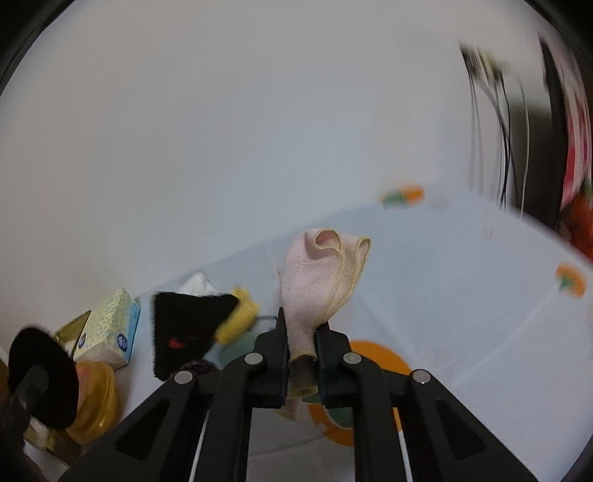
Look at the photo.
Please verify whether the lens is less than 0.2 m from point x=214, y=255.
nope
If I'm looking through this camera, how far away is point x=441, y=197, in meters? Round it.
Maybe 0.32 m.
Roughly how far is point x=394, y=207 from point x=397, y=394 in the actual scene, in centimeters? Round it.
Best guess: 32 cm.
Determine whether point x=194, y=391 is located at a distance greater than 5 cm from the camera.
yep
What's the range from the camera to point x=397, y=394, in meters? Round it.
About 0.06 m.
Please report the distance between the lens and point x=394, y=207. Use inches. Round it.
Looks like 13 in.
